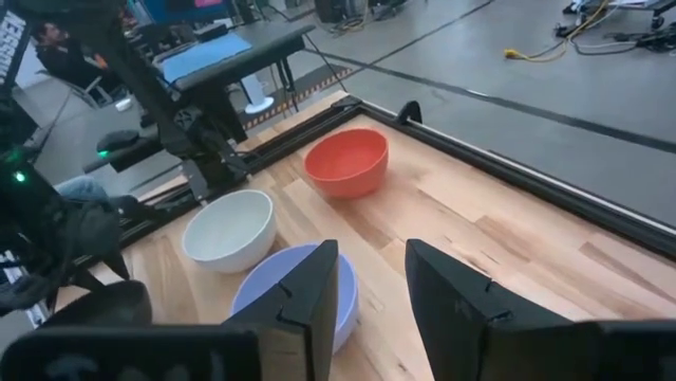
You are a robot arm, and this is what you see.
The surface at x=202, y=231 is 2.0 inches above the work surface.
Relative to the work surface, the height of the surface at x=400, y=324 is 0.0 inches.
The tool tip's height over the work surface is 11.9 inches.
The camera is 15.2 inches above the work surface.
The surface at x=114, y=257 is 4.3 inches above the work surface.
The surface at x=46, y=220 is 8.3 inches above the work surface.
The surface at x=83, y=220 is 7.5 inches above the work surface.
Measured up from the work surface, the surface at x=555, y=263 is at 0.0 inches.
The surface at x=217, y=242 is 1.0 inches above the work surface.
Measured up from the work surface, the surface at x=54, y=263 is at 6.5 inches.
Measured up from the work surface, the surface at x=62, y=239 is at 7.2 inches.
